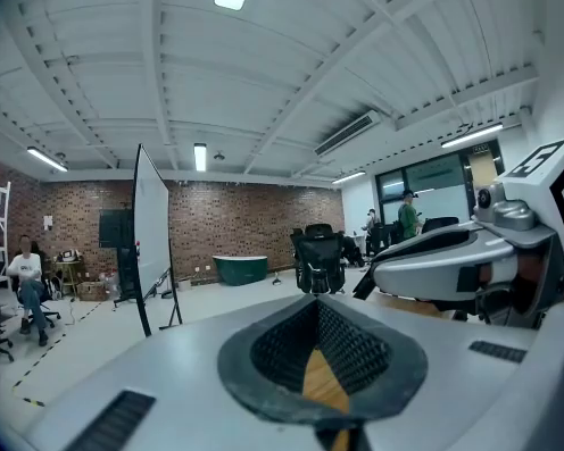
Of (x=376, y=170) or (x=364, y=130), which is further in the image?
(x=376, y=170)

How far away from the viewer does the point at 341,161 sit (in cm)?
439.2

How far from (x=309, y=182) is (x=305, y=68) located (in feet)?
13.402

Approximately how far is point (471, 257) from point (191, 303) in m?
3.565

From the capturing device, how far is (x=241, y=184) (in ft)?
14.922

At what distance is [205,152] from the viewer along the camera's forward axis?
2.651m

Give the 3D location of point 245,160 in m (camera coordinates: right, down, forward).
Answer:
(-0.961, -1.611, 4.186)

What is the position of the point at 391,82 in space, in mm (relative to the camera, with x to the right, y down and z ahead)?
(1347, -1882, 1508)

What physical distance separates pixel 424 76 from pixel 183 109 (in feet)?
10.969

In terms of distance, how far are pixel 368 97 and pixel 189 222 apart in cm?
434.4

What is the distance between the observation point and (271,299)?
2.887m

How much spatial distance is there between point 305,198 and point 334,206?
1.265 metres

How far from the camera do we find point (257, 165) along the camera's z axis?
14.308 feet

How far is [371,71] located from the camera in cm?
139.6

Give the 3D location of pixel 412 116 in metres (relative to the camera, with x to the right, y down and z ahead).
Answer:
(2.145, -1.876, 2.059)

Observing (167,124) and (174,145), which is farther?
(174,145)

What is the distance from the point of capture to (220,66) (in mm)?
1420

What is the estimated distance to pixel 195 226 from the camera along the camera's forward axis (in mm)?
4011

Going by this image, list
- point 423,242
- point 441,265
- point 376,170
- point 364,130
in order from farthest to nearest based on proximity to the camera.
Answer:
point 376,170, point 364,130, point 423,242, point 441,265

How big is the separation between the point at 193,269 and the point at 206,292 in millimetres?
784

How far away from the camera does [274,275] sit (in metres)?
4.450

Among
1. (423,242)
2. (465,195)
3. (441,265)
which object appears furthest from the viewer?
(465,195)

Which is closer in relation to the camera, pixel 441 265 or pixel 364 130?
pixel 441 265
